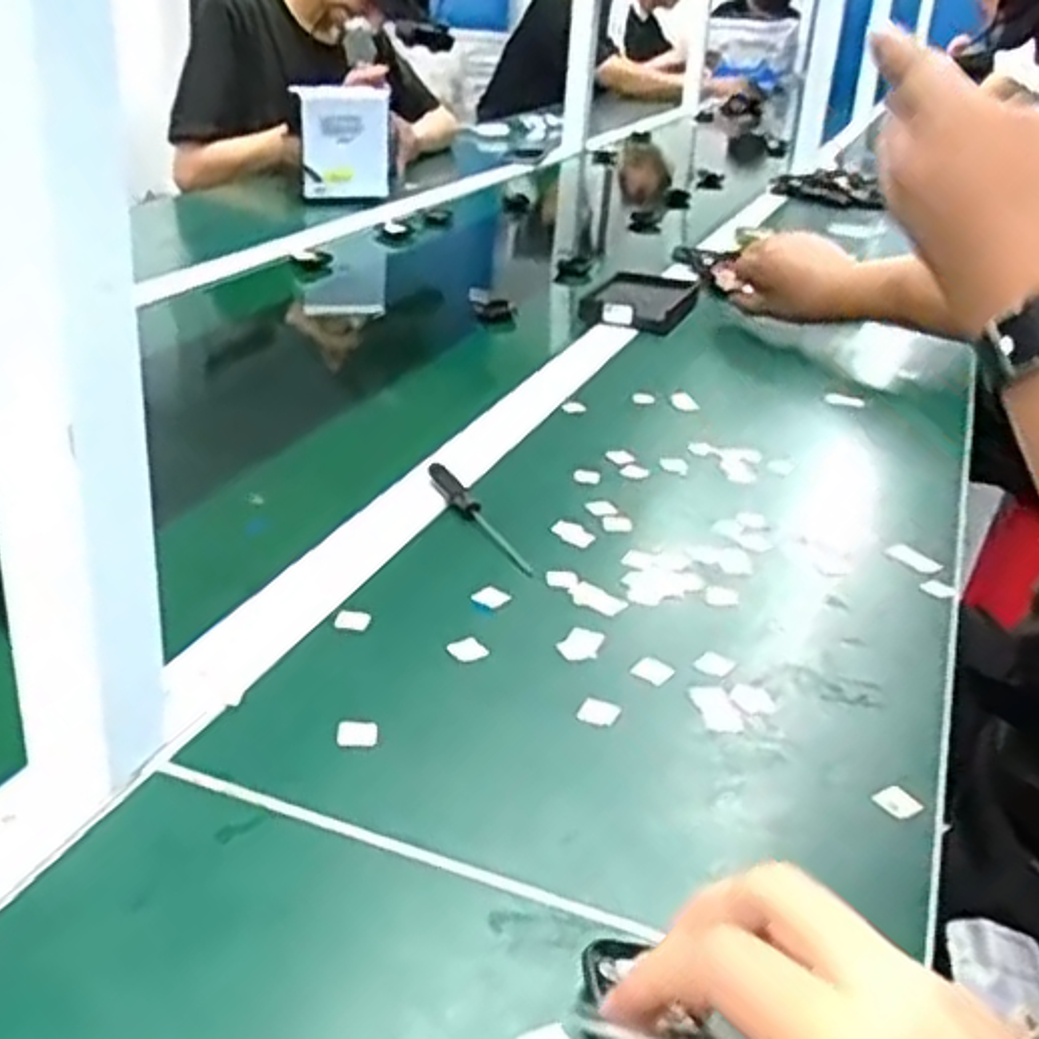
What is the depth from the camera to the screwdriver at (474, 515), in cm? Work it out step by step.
Edge pixels: (436, 462), (527, 576)
True span across the line of sight ≈ 8.7 cm
Span in pixels = √((527 − 436)² + (576 − 462)²) = 146 px
Focal length ≈ 1170 px
Distance = focal length × true span ÷ span in pixels = 1170 × 8.7 ÷ 146 = 69.7 cm
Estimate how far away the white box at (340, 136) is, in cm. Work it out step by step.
Edge pixels: (340, 86), (340, 201)
True span across the line of sight ≈ 16.1 cm
Span in pixels = 201 − 86 = 115 px
Distance = focal length × true span ÷ span in pixels = 1170 × 16.1 ÷ 115 = 163.8 cm
